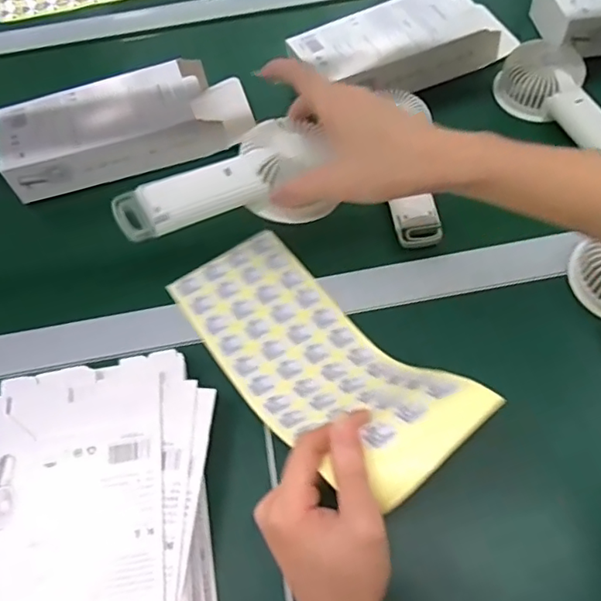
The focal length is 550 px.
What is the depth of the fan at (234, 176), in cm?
42.0
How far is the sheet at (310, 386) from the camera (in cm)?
43.4
